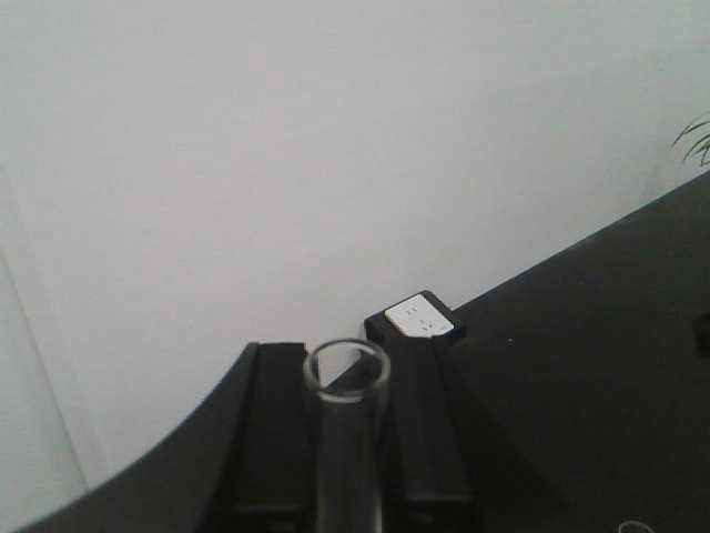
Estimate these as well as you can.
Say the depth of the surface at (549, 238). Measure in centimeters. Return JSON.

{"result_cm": 120.4}

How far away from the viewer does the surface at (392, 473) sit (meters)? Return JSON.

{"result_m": 0.087}

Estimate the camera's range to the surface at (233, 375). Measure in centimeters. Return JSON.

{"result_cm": 10.7}

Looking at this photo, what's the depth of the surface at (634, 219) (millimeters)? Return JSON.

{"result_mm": 1374}

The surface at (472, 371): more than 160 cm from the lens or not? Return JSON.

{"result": false}

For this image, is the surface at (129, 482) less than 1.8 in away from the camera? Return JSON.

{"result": false}

